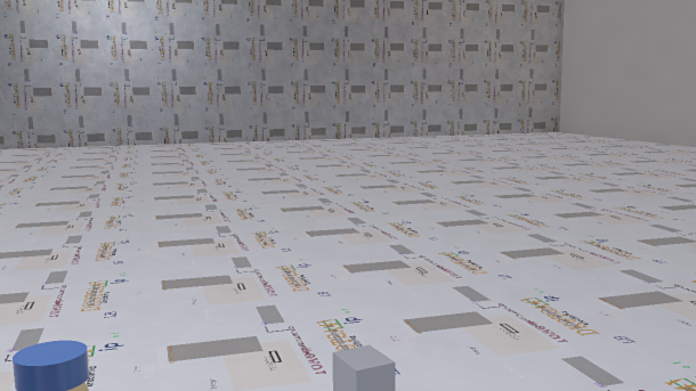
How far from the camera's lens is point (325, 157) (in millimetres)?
2676

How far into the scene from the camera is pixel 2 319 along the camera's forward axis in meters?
0.850

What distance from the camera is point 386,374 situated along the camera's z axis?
0.572 meters

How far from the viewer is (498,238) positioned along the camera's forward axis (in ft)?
4.101

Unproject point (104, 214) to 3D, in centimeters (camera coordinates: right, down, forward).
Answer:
(-52.5, 4.2, 153.5)

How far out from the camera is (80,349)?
31.5 cm

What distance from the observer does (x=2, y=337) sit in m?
0.789

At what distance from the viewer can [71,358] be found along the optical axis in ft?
0.998

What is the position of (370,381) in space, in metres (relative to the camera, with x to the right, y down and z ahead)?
(0.018, 0.150, 0.566)

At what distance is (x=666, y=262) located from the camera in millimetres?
1068

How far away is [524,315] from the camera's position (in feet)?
2.742
